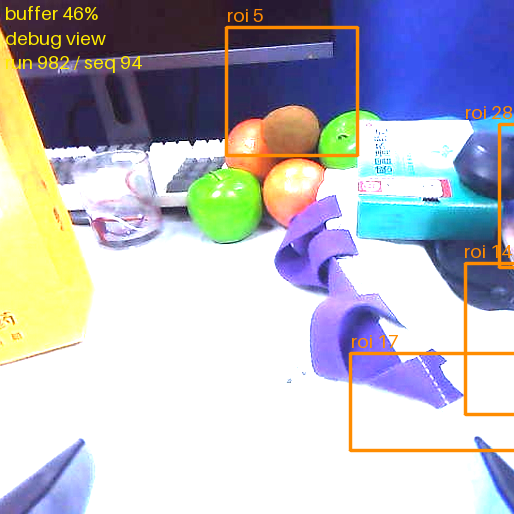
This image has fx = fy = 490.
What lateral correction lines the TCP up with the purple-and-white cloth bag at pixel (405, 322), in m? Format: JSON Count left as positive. {"left_m": -0.06}
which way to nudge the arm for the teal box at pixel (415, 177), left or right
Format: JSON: {"result": "right"}
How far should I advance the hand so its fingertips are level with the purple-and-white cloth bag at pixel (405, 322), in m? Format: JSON {"result_m": 0.18}
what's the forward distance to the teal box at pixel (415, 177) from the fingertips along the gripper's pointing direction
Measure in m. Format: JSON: {"result_m": 0.30}
